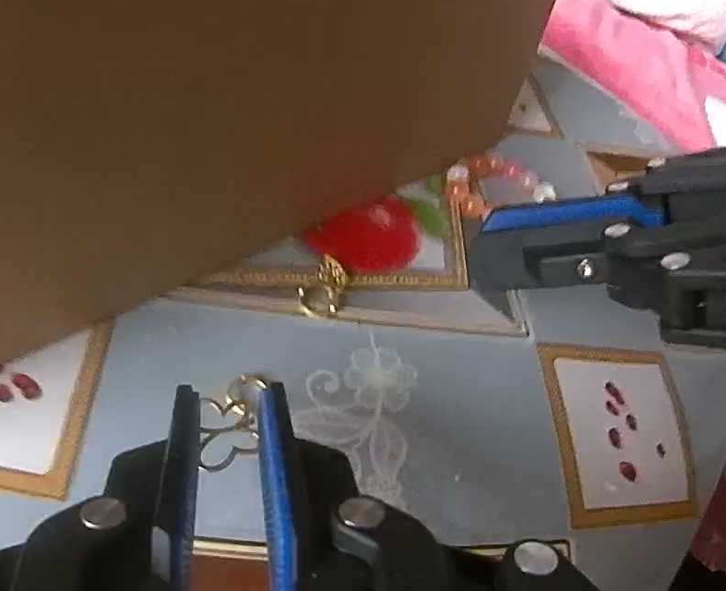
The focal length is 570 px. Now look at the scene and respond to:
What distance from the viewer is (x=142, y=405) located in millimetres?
140

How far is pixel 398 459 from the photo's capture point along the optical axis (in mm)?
151

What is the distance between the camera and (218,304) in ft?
0.553

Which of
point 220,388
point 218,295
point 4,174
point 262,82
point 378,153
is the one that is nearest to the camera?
point 4,174

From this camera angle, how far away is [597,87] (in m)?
0.356

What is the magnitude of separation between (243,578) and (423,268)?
12.3 cm

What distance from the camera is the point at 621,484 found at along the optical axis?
165mm

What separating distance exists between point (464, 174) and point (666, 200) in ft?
0.307

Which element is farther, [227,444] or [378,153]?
[378,153]

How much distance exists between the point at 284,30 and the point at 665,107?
34.3cm

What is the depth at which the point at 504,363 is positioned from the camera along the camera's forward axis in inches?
7.27

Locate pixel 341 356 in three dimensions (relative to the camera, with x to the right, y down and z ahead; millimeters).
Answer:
(-6, 18, 169)

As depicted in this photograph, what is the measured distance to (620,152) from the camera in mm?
302

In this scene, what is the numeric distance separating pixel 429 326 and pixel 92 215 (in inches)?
4.37

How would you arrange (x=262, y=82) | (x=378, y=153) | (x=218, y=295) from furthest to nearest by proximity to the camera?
(x=378, y=153) → (x=218, y=295) → (x=262, y=82)

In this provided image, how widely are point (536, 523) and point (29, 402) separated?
14.5cm

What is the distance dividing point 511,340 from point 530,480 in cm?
5.1

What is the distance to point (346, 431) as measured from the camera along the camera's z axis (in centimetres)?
15.3

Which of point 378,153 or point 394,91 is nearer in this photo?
point 394,91

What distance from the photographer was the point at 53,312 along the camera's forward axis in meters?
0.133

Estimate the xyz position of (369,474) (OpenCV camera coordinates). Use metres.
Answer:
(0.003, 0.047, 0.146)

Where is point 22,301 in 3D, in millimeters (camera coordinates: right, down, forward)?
(-83, 2, 121)

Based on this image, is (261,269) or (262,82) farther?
(261,269)
